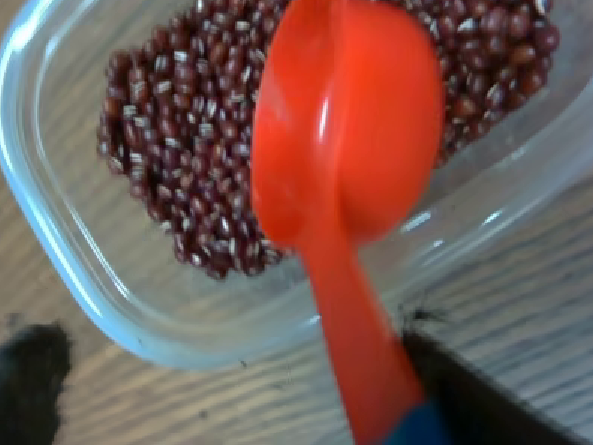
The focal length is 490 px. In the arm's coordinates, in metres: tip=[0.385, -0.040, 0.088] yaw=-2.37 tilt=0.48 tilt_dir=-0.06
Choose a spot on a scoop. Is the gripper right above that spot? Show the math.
Scoop: pixel (349, 113)
Going straight down, the gripper lands at: (270, 306)
Offset right in the image ≈ 0.021 m
Offset up in the image ≈ 0.047 m
Image right, in the arm's axes = (cos(yaw), sin(yaw)) = (cos(-2.37), sin(-2.37)) = (-0.717, -0.697)
Image up, in the arm's axes = (-sin(yaw), cos(yaw)) = (0.697, -0.717)
Move = offset right * image right + offset up * image up = 0.021 * (-0.717, -0.697) + 0.047 * (0.697, -0.717) = (0.018, -0.048) m
Target = tip + move = (0.385, -0.040) + (0.018, -0.048) = (0.403, -0.088) m
Distance to move = sqrt(0.018^2 + (-0.048)^2) = 0.051 m
Lined up (within 0.02 m)? 0.051 >= 0.02, so no
